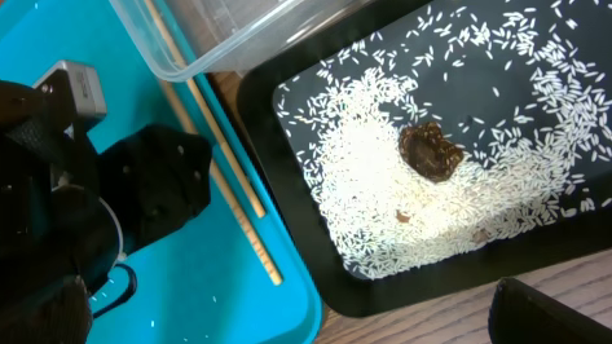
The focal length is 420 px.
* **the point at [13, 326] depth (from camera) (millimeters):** 70
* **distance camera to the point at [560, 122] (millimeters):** 268
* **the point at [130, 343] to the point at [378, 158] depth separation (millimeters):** 108
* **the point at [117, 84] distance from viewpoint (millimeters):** 373
